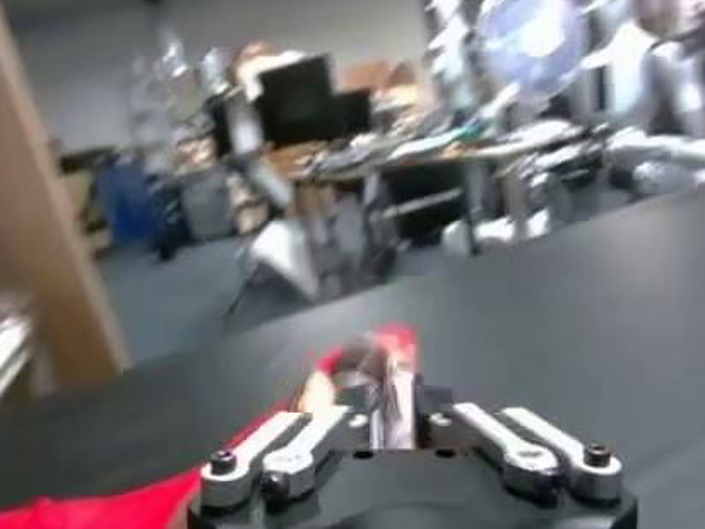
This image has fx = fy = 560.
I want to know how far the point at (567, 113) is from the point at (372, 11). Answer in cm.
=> 489.4 cm.
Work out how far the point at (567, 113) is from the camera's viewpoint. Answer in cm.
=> 205.6 cm.
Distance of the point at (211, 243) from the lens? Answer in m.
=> 5.938 m.
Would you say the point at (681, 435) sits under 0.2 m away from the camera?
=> No.
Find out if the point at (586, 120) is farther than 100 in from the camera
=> No.
